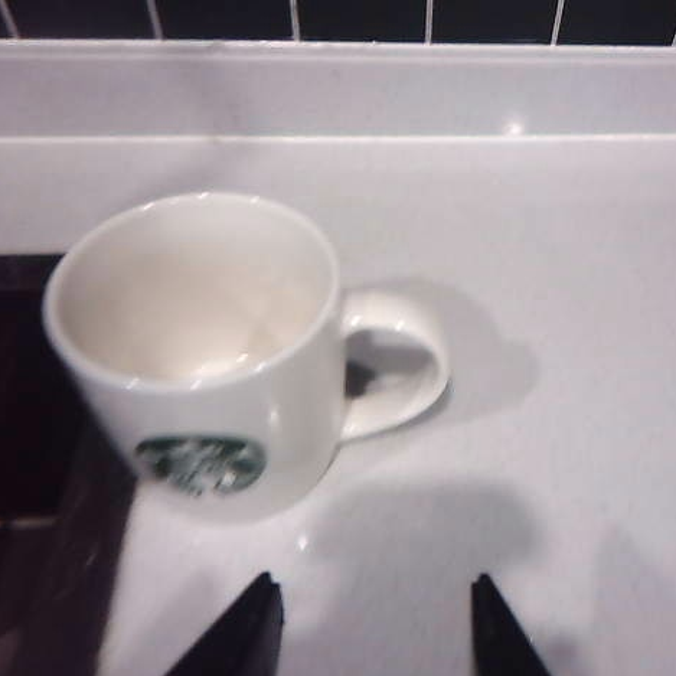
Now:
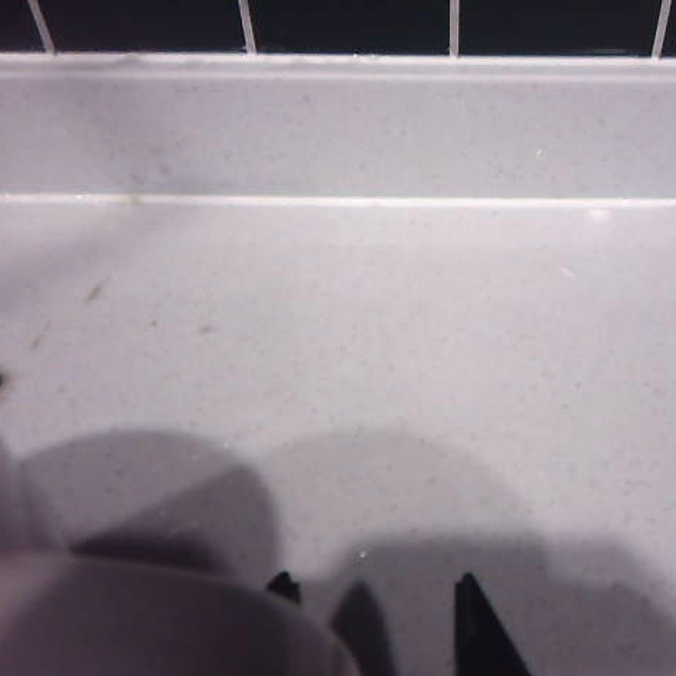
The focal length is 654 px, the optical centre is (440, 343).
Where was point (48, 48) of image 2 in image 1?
[158, 36]
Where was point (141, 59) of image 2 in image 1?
[224, 45]
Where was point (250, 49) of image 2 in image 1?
[296, 38]
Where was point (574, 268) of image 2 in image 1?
[506, 181]
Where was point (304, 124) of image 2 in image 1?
[332, 88]
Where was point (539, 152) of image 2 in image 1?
[483, 105]
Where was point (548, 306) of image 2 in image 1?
[492, 204]
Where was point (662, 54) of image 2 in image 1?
[557, 42]
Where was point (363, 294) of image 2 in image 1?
[382, 200]
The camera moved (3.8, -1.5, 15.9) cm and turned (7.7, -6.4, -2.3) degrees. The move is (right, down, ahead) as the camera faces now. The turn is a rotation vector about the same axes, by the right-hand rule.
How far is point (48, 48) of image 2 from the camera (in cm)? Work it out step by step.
Match in image 1: (158, 36)
Lens distortion: small
With the camera's turn undone = (158, 36) rotated by (-7.7, 6.4, 2.3) degrees = (262, 138)
Disparity in x = 262 - 48 = 214 px
Pixels from centre = 262 - 440 = -178 px
Depth = (focal length * move right - pixels from centre * move ahead) / disparity = (654 * 3.8 - (-178) * 15.9) / 214 = (2485.2 - (-2830.2)) / 214 = 5315.4 / 214 = 24.8 cm
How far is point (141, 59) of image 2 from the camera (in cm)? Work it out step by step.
Match in image 1: (224, 45)
Lens distortion: small
With the camera's turn undone = (224, 45) rotated by (-7.7, 6.4, 2.3) degrees = (320, 146)
Disparity in x = 320 - 141 = 179 px
Pixels from centre = 320 - 440 = -120 px
Depth = (focal length * move right - pixels from centre * move ahead) / disparity = (654 * 3.8 - (-120) * 15.9) / 179 = (2485.2 - (-1908)) / 179 = 4393.2 / 179 = 24.5 cm
